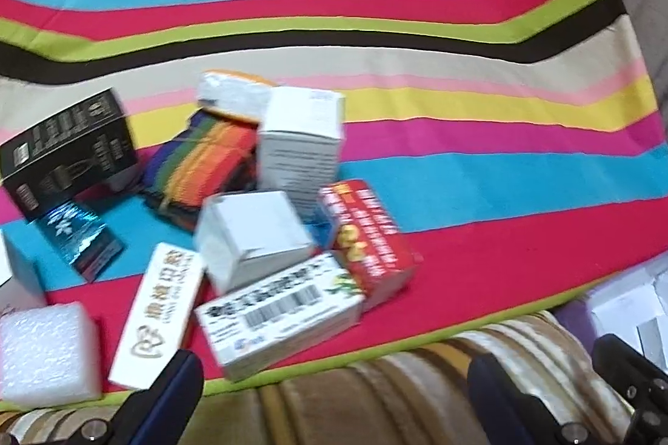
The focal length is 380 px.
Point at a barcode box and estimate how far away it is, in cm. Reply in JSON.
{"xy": [280, 319], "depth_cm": 17.0}
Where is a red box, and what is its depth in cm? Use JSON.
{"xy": [371, 244], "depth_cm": 18.4}
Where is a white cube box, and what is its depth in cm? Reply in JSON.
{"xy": [253, 238], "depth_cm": 17.5}
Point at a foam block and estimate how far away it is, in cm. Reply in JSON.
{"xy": [46, 353], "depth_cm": 14.3}
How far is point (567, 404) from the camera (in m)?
0.15
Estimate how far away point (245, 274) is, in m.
0.18
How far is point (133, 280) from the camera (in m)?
0.21
